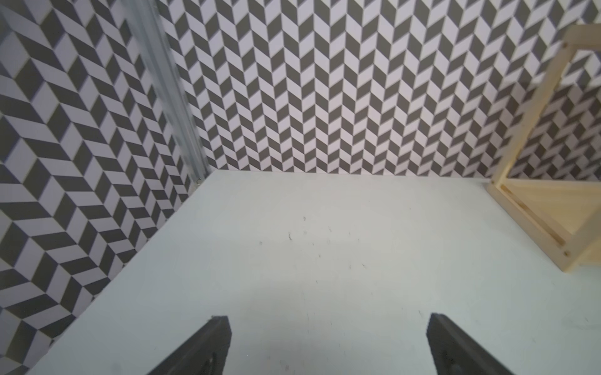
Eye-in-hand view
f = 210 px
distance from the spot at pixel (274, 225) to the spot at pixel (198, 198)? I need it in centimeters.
Around 15.7 cm.
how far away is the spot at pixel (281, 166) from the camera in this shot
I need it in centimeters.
About 47.7 cm from the camera.
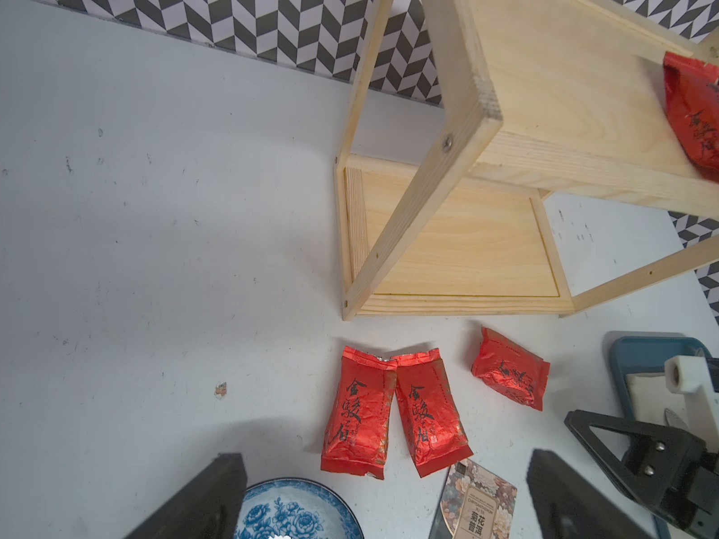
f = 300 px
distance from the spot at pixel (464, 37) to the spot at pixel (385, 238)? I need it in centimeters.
Around 10.3 cm.
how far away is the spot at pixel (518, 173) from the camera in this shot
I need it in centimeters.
About 13.3 cm from the camera.
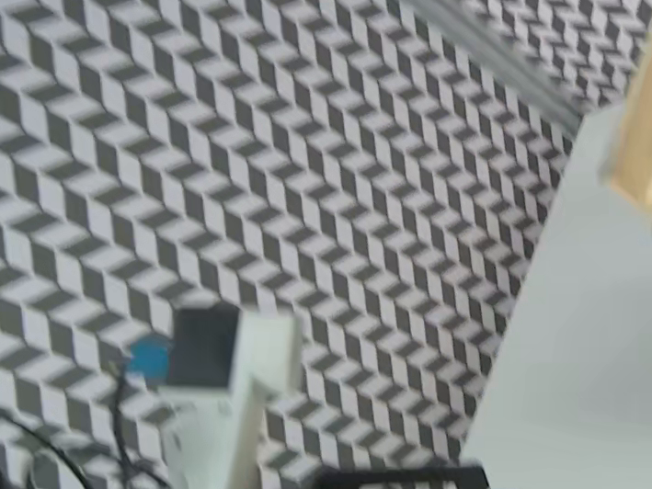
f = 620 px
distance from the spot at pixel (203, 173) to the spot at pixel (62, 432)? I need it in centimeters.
Around 25.2 cm.
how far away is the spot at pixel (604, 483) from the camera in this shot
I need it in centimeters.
About 41.4 cm from the camera.
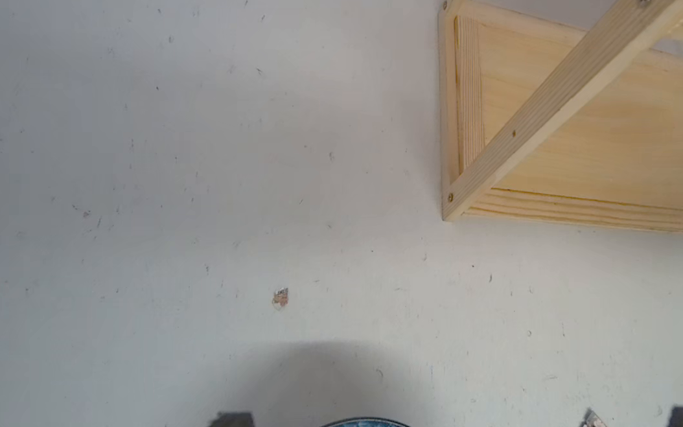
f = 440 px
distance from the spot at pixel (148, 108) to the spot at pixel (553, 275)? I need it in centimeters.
Around 30.9 cm.
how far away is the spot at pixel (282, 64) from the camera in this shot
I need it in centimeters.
About 33.6 cm from the camera.
